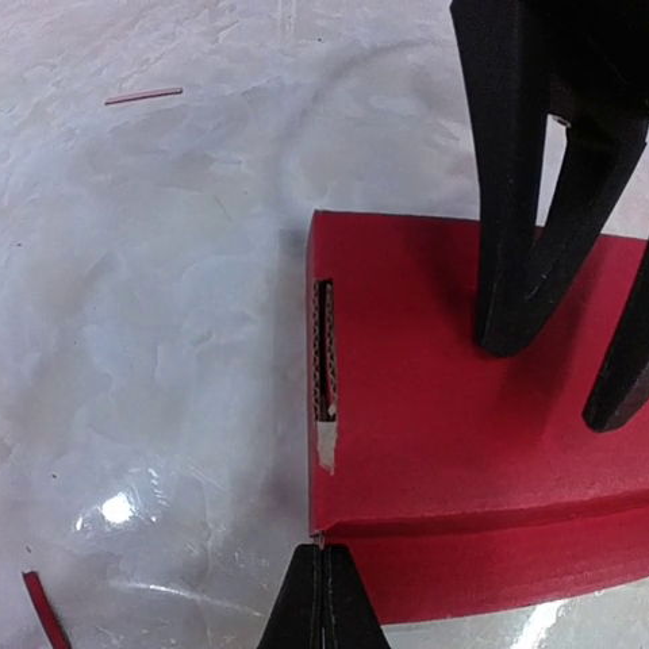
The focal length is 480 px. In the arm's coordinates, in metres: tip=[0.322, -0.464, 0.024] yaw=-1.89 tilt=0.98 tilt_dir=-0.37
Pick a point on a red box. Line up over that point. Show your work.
Red box: at (467, 486)
Spot straight below the gripper: (315, 563)
Offset right in the picture ≈ 0.030 m
Offset up in the picture ≈ 0.013 m
Picture right, in the arm's axes = (cos(yaw), sin(yaw)) = (cos(-1.89), sin(-1.89)) = (-0.314, -0.949)
Picture up, in the arm's axes = (-sin(yaw), cos(yaw)) = (0.949, -0.314)
Move = offset right × picture right + offset up × picture up = 0.030 × (-0.314, -0.949) + 0.013 × (0.949, -0.314) = (0.003, -0.033) m
New position = tip + move = (0.322, -0.464) + (0.003, -0.033) = (0.325, -0.497) m
Length of the move = √(0.003² + (-0.033)²) = 0.033 m
Lined up to begin with (within 0.02 m)? 0.033 ≥ 0.02, so no
